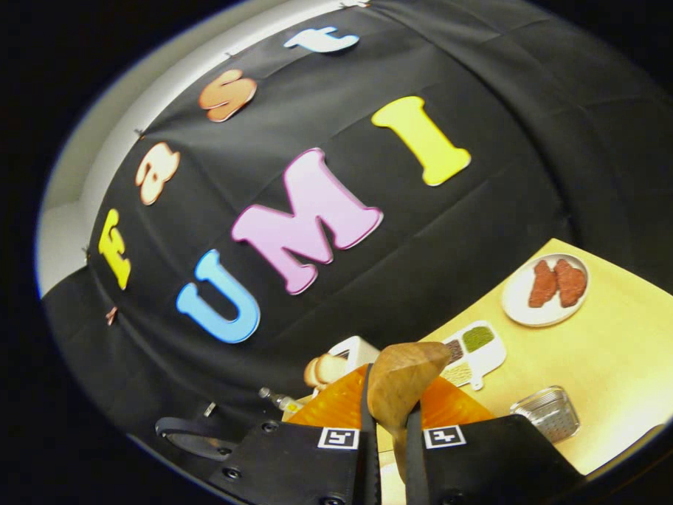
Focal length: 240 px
Estimate the distance between the camera and pixel x=437, y=249.
Pixel x=437, y=249 sits about 614 millimetres away.
Pixel x=555, y=248 vs pixel x=264, y=187: is the first one farther from the camera? (yes/no)
no
Could you estimate how far pixel x=521, y=146 is from the camera?
522 millimetres or so.
Distance from camera to pixel x=488, y=241: does it exceed 300 millimetres? (yes/no)
yes
Estimate depth: pixel x=314, y=151.
Roughly 599 millimetres.
Now find how far pixel x=555, y=248 is from pixel x=314, y=151.
Estimated: 706 millimetres.
Need depth of pixel x=509, y=207 from the camera.
The depth is 569 millimetres.
